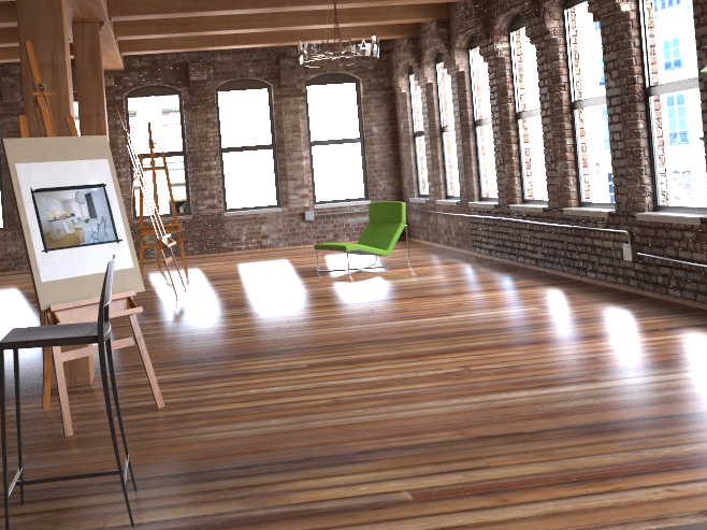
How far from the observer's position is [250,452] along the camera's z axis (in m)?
4.45

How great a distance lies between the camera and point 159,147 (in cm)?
1523

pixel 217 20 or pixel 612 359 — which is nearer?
pixel 612 359

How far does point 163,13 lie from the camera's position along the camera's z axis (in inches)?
402

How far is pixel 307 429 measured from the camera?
4.77 meters

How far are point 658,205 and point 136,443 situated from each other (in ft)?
17.1

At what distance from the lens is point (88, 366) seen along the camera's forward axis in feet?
20.0

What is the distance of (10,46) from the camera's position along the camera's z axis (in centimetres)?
1266

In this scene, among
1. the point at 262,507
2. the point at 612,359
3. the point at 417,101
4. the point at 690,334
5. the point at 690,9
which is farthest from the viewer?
the point at 417,101

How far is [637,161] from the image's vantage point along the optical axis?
8227mm

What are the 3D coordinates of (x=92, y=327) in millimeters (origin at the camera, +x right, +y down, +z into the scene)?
(-1035, 248, 3762)

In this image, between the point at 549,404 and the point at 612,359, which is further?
the point at 612,359

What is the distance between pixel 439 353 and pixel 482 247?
5919mm

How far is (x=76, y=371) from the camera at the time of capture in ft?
20.0

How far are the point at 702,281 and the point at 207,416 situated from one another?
4.12 meters

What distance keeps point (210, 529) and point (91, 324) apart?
942 millimetres

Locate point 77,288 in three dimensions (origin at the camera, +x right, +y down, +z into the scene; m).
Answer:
(-1.49, 0.13, 5.11)

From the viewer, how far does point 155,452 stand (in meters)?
4.54

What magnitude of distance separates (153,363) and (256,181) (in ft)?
29.9

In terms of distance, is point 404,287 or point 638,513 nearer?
point 638,513

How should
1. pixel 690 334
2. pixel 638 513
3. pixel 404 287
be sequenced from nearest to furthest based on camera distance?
pixel 638 513 < pixel 690 334 < pixel 404 287

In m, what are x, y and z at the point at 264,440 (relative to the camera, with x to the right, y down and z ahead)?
(-0.43, 0.83, 4.63)

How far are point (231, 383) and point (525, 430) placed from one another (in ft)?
6.76
